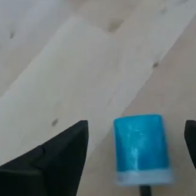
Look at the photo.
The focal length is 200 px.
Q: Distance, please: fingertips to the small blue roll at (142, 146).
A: 1.3 cm
